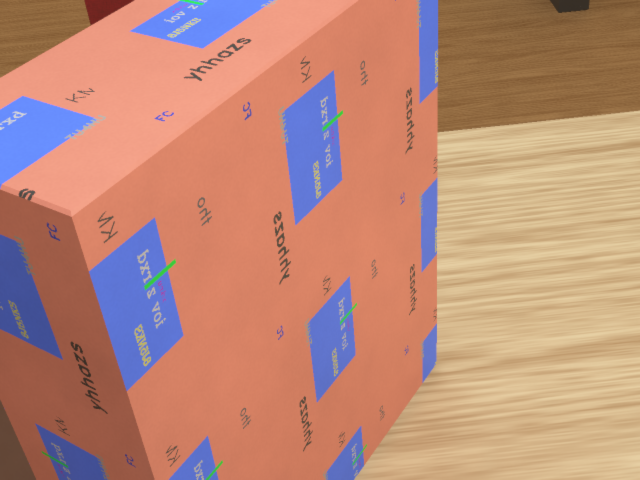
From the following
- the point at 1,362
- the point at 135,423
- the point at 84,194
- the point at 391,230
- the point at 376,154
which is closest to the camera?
the point at 84,194

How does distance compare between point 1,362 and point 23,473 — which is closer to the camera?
point 1,362

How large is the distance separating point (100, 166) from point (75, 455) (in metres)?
0.10

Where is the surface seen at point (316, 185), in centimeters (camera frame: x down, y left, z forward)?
(-1.6, 0.1, 25.8)

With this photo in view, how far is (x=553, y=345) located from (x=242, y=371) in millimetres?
197

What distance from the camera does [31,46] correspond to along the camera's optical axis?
2.45 m

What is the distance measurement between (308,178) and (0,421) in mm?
219

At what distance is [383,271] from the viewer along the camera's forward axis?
318mm

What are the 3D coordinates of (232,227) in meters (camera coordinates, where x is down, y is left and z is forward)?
(-0.003, 0.022, 0.227)

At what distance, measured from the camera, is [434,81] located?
1.010 ft

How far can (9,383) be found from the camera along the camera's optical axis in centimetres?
24.9

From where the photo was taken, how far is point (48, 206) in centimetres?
18.1

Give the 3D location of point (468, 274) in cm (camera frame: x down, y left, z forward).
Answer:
(1.7, -7.4, 44.5)

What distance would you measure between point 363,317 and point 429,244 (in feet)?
0.17

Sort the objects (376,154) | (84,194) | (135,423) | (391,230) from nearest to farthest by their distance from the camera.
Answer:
1. (84,194)
2. (135,423)
3. (376,154)
4. (391,230)

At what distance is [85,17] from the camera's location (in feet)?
8.45

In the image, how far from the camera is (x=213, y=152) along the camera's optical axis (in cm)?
21.1

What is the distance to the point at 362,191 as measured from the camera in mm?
285

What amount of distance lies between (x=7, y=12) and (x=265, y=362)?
8.702 ft

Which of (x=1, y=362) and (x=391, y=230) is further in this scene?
(x=391, y=230)

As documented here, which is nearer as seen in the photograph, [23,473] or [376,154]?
[376,154]

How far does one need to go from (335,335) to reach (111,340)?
113 mm

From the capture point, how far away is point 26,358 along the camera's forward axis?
23.2 cm
